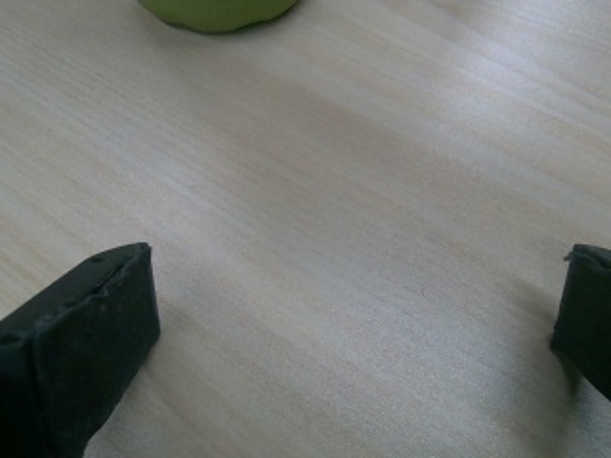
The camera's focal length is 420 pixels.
[request] Please compute the straight-line distance between the surface at [308, 292] and the surface at [62, 182]. (Unit: meters)
[reply] 0.08 meters
[request] please estimate depth for the surface at [18, 126]
(Unit: meters)
[reply] 0.13 meters
[request] For this image, determine the depth of the surface at [298, 142]. (Unit: meters)
[reply] 0.12 meters
